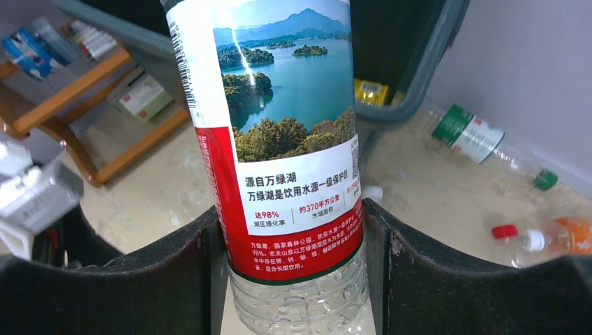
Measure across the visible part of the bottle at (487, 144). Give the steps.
Real size ≈ 6.1 cm
Edges: (477, 163), (497, 129)
Size in pixels = √((497 − 477)² + (163 − 129)²) = 39 px
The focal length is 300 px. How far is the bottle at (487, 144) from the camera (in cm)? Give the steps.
Distance = focal length × real size ÷ size in pixels = 300 × 6.1 ÷ 39 = 46.9 cm
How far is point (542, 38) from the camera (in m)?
0.358
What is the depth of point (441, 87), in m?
0.519
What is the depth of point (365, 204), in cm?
13.3
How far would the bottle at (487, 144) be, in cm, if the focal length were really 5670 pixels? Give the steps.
Distance = focal length × real size ÷ size in pixels = 5670 × 6.1 ÷ 39 = 886.8 cm
